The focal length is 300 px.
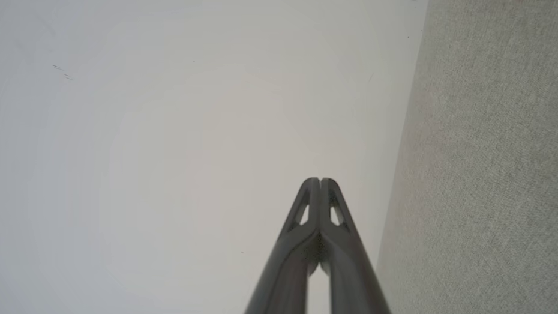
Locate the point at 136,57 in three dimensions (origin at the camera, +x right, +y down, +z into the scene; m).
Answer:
(-0.233, -0.164, 0.505)

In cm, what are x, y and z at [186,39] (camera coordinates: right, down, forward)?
(-15.0, -19.2, 48.9)

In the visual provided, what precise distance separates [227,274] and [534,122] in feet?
2.015

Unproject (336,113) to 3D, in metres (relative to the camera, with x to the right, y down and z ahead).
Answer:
(0.102, -0.078, 0.518)

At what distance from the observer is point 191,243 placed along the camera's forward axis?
2.057 ft

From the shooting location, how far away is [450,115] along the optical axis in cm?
24.6

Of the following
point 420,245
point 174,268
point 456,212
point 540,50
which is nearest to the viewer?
point 540,50

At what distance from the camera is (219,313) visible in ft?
2.249

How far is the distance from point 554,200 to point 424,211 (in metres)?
0.176

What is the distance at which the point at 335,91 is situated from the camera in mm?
506

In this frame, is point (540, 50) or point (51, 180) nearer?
point (540, 50)

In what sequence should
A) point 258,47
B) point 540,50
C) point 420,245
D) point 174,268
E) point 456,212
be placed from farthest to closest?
point 174,268 → point 258,47 → point 420,245 → point 456,212 → point 540,50

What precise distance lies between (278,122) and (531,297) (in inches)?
16.65

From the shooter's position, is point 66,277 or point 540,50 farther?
point 66,277

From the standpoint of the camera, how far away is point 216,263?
0.640 metres

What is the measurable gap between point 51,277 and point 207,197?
415 millimetres

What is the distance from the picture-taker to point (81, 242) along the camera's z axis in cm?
64.5

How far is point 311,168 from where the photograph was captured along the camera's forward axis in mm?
552

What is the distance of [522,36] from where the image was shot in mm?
154

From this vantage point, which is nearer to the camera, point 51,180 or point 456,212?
point 456,212

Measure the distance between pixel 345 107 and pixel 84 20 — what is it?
1.465 feet

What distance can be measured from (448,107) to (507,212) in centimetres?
11.1

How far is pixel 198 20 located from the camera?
47.7 cm
